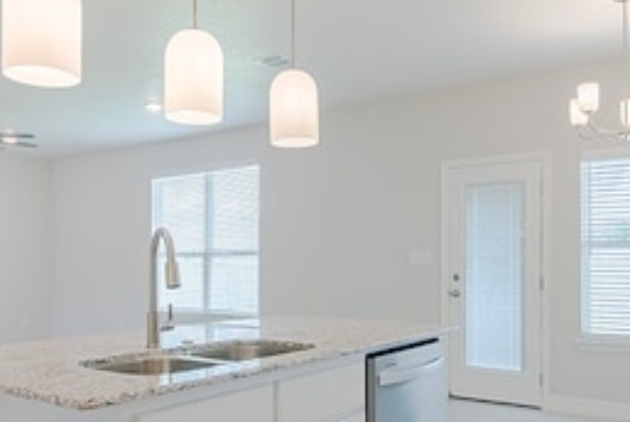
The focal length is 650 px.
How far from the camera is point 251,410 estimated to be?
1.79 m

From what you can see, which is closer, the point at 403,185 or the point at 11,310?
the point at 403,185

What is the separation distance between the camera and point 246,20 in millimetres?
4019

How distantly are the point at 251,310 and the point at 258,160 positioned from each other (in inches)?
65.6

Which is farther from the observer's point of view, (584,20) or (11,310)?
(11,310)

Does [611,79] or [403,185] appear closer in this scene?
[611,79]

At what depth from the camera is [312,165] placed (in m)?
6.57

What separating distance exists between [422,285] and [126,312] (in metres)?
4.40

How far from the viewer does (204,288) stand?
7.76 m

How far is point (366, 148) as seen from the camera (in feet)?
20.3

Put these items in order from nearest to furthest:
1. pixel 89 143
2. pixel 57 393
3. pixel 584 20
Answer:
pixel 57 393 → pixel 584 20 → pixel 89 143

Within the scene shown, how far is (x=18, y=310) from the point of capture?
8752 millimetres

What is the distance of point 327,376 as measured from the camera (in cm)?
212

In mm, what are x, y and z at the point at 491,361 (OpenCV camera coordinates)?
(1474, 1273, 5314)

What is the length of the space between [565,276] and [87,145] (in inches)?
236

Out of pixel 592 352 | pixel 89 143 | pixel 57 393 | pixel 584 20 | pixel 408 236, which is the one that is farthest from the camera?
pixel 89 143

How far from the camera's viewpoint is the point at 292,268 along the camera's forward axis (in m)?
6.67

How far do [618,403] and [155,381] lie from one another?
4.25 m

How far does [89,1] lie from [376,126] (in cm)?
304

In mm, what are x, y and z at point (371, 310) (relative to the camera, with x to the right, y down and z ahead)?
(534, 956, 6049)

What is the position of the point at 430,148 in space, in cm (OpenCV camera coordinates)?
(102, -53, 577)

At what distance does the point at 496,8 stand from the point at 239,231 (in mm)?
4235

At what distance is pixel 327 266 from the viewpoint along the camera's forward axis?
640cm
